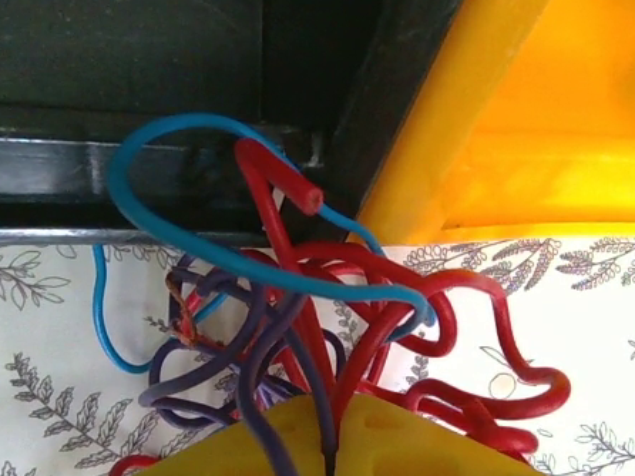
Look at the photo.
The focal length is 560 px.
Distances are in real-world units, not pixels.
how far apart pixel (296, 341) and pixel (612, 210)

3.1 in.

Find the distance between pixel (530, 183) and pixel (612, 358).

3.7 in.

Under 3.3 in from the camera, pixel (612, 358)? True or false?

False.

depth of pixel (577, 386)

6.4 in.

